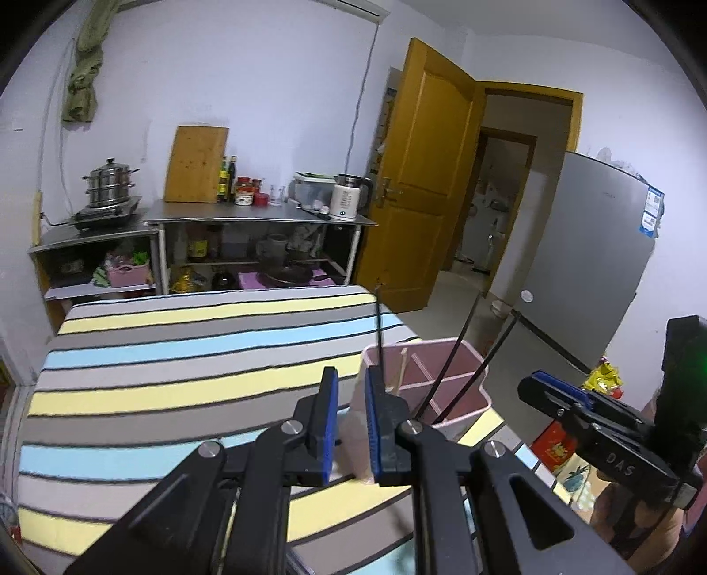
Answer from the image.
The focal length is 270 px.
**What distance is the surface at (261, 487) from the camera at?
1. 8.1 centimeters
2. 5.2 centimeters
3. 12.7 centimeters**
2

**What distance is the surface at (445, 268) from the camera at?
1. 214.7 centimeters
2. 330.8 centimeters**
2

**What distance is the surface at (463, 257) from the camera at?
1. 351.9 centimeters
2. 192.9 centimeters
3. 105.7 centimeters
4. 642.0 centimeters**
1

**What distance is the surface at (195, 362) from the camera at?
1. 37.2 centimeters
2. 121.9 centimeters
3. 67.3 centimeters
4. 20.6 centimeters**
1

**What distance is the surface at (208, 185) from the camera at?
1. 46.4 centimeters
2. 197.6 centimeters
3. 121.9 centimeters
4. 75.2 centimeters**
3

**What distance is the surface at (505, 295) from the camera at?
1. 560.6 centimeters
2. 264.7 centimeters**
2

